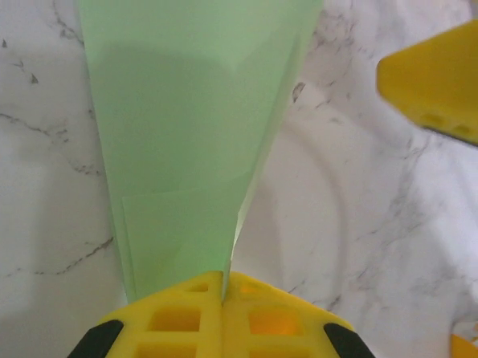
**How far is the thin pale green paper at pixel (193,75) from my fingertips?**
7.7 centimeters

